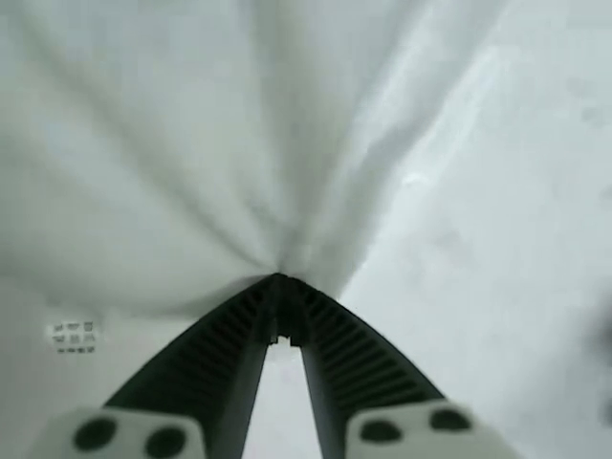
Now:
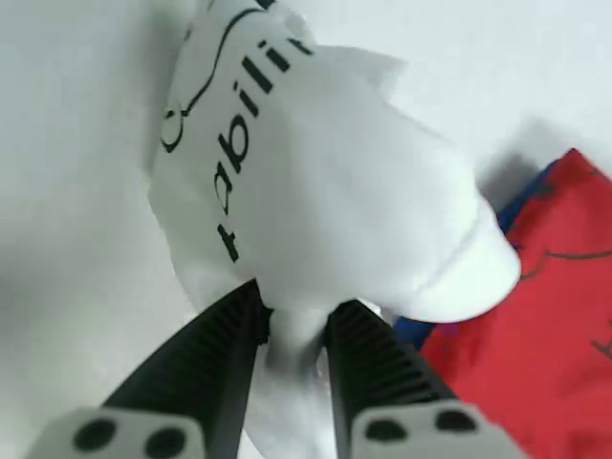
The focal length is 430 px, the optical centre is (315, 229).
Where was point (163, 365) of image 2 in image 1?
on the gripper
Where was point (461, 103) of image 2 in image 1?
out of view
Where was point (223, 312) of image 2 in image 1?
on the gripper
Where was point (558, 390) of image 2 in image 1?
out of view
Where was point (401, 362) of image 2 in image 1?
on the gripper
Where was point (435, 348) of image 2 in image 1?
out of view
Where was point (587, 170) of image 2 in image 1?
out of view
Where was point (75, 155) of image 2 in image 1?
out of view
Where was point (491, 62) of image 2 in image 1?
out of view
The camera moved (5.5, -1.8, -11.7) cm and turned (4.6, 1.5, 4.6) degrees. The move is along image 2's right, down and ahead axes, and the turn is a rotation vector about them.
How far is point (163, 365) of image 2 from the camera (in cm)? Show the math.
Same point in image 1: it moves with the camera, so can't triangulate
Estimated depth ≈ 9.2 cm
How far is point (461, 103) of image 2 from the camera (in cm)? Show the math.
Same point in image 1: out of view, so can't triangulate
Estimated depth ≈ 22.6 cm
